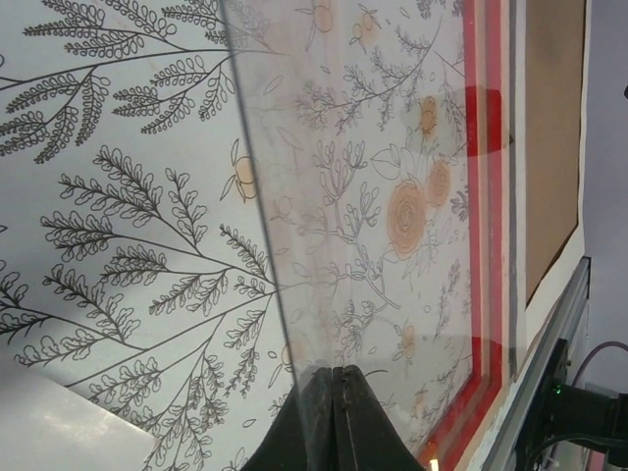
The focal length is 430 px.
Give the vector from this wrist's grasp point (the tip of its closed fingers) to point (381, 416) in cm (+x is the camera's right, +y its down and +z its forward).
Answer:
(0.7, -0.5, -2.8)

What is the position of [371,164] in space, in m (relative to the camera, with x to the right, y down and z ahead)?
(0.026, -0.031, 0.188)

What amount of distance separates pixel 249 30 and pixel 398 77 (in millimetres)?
91

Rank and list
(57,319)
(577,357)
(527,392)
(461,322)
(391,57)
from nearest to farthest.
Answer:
1. (57,319)
2. (391,57)
3. (461,322)
4. (527,392)
5. (577,357)

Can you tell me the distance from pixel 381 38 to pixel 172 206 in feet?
0.407

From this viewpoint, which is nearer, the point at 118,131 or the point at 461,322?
the point at 118,131

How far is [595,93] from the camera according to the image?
0.593 m

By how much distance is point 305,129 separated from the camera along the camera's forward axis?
154 mm

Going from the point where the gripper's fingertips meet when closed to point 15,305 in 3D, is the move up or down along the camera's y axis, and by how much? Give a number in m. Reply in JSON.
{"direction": "up", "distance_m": 0.019}

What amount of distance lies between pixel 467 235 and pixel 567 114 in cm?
29.4

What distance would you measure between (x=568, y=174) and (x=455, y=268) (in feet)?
1.069

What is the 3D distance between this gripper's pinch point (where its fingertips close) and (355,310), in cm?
9.5

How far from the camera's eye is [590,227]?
677 mm

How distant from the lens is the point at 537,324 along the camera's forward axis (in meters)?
0.436

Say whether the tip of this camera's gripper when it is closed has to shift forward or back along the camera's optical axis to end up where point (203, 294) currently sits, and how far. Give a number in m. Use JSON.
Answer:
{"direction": "forward", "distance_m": 0.032}

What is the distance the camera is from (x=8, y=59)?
0.086m

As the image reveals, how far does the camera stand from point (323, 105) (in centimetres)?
16.0

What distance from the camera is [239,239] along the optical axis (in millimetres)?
136

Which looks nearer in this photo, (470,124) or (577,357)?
(470,124)

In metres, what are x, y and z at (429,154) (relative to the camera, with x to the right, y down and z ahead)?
(0.063, -0.044, 0.229)

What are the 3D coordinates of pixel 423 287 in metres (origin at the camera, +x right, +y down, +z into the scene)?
(0.062, 0.030, 0.239)

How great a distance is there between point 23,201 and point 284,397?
0.109m

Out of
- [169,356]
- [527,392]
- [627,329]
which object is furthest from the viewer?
[627,329]

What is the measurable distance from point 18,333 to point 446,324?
23.5cm

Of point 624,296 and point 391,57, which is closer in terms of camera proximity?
point 391,57

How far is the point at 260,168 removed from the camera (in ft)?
0.457

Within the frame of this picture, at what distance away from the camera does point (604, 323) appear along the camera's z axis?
73.5cm
